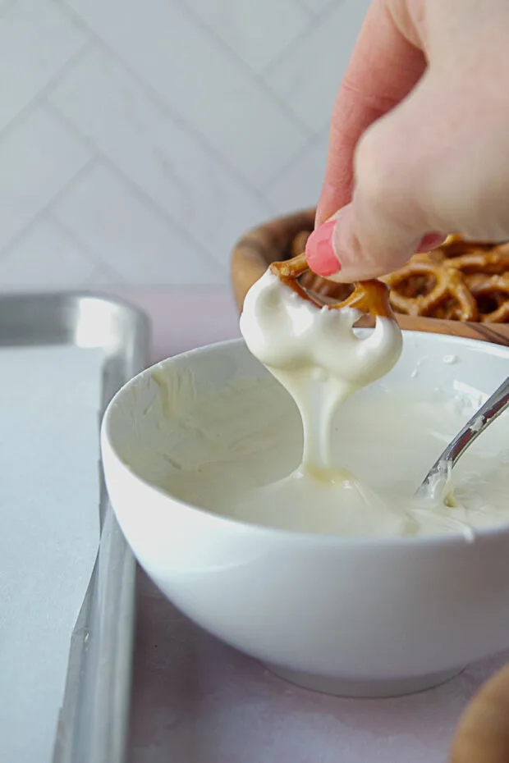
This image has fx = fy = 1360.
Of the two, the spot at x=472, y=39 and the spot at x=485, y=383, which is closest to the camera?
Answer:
spot at x=472, y=39
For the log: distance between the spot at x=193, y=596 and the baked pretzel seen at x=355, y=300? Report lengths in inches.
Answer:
4
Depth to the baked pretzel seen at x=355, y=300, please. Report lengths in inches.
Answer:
16
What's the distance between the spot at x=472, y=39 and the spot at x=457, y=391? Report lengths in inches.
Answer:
7
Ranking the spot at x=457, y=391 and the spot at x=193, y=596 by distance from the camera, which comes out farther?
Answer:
spot at x=457, y=391
